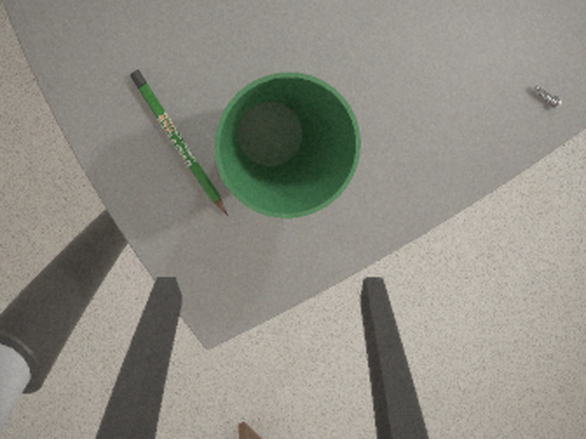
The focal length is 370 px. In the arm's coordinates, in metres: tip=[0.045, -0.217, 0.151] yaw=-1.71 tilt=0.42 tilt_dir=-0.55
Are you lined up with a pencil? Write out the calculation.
Pencil: pixel (177, 138)
Going straight down, the gripper lands at: (244, 184)
Error right in the image: about -0.055 m
Error up in the image: about 0.044 m
Image right, in the arm's axes = (cos(yaw), sin(yaw)) = (cos(-1.71), sin(-1.71)) = (-0.139, -0.990)
Image up, in the arm's axes = (-sin(yaw), cos(yaw)) = (0.990, -0.139)
Move = error right * image right + error up * image up = -0.055 * (-0.139, -0.990) + 0.044 * (0.990, -0.139) = (0.051, 0.048) m
New position = tip + move = (0.045, -0.217) + (0.051, 0.048) = (0.096, -0.169) m
Distance to move = sqrt(0.051^2 + 0.048^2) = 0.070 m
Lined up (within 0.02 m)? 0.070 >= 0.02, so no
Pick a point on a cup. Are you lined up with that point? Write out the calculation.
Cup: pixel (286, 145)
Going straight down, the gripper lands at: (244, 184)
Error right in the image: about 0.037 m
Error up in the image: about 0.033 m
Image right, in the arm's axes = (cos(yaw), sin(yaw)) = (cos(-1.71), sin(-1.71)) = (-0.139, -0.990)
Image up, in the arm's axes = (-sin(yaw), cos(yaw)) = (0.990, -0.139)
Move = error right * image right + error up * image up = 0.037 * (-0.139, -0.990) + 0.033 * (0.990, -0.139) = (0.028, -0.041) m
New position = tip + move = (0.045, -0.217) + (0.028, -0.041) = (0.073, -0.258) m
Distance to move = sqrt(0.028^2 + (-0.041)^2) = 0.050 m
Lined up (within 0.02 m)? 0.050 >= 0.02, so no
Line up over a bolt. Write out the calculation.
Bolt: pixel (550, 98)
Going straight down, the gripper lands at: (244, 184)
Error right in the image: about 0.331 m
Error up in the image: about 0.092 m
Image right, in the arm's axes = (cos(yaw), sin(yaw)) = (cos(-1.71), sin(-1.71)) = (-0.139, -0.990)
Image up, in the arm's axes = (-sin(yaw), cos(yaw)) = (0.990, -0.139)
Move = error right * image right + error up * image up = 0.331 * (-0.139, -0.990) + 0.092 * (0.990, -0.139) = (0.045, -0.340) m
New position = tip + move = (0.045, -0.217) + (0.045, -0.340) = (0.090, -0.557) m
Distance to move = sqrt(0.045^2 + (-0.340)^2) = 0.343 m
Lined up to begin with (within 0.02 m)? 0.343 >= 0.02, so no
